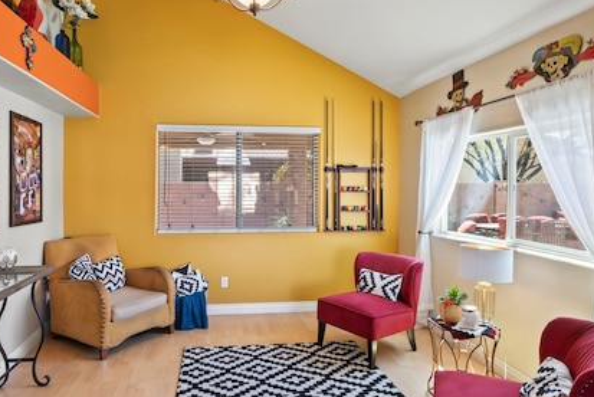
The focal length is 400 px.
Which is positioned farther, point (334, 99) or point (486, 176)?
point (334, 99)

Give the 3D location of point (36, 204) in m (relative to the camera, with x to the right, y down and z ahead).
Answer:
(-2.32, 0.06, 3.31)

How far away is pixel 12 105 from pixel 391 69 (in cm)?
358

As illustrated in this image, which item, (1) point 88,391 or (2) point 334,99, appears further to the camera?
(2) point 334,99

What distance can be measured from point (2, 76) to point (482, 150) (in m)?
3.85

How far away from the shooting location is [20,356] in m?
3.09

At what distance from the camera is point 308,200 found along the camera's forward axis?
4.64 m

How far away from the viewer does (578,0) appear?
256cm

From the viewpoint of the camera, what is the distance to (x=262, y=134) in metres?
4.47

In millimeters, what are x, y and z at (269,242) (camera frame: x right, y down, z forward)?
(-330, 494, 4524)

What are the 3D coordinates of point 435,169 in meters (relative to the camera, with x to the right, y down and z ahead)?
(1.35, -0.30, 4.14)

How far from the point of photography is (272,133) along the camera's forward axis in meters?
4.50

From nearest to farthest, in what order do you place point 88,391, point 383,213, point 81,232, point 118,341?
point 88,391 → point 118,341 → point 81,232 → point 383,213

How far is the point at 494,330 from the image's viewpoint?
2731 millimetres

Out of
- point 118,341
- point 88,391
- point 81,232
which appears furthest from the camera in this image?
point 81,232

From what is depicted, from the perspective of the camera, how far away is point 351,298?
3.57 meters

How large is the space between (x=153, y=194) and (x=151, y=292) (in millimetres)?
1065

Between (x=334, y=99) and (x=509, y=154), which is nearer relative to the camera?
(x=509, y=154)

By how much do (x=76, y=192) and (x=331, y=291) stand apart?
3036 millimetres

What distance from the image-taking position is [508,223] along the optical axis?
336 cm

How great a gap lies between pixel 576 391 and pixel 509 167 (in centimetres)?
212

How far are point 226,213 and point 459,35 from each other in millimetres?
2784

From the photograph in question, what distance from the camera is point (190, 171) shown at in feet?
14.1
